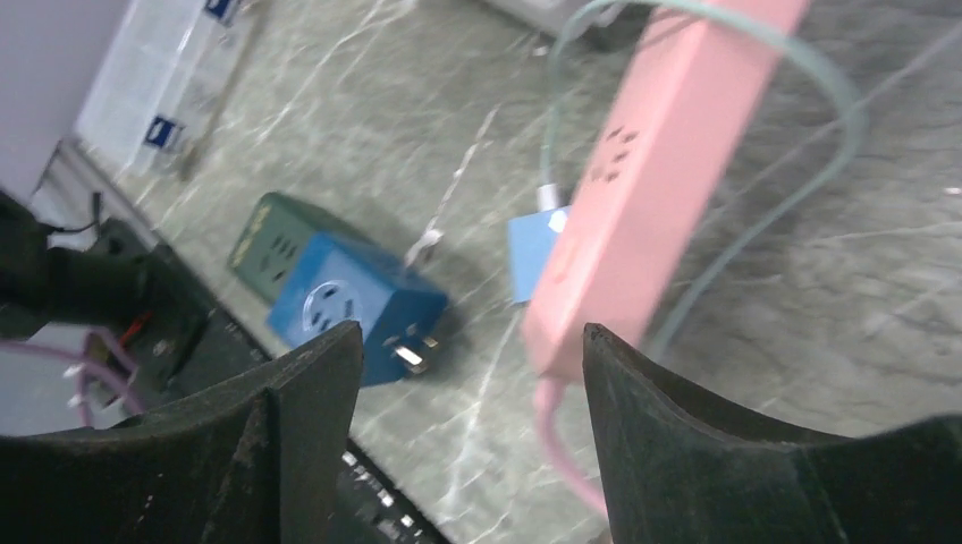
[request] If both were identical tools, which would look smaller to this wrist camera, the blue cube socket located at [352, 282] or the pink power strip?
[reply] the blue cube socket
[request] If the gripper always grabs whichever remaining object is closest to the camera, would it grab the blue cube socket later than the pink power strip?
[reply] yes
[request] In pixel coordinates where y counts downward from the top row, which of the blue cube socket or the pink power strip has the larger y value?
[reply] the blue cube socket
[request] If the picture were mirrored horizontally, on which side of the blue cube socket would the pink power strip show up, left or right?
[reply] left
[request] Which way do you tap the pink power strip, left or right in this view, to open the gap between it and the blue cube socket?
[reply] right
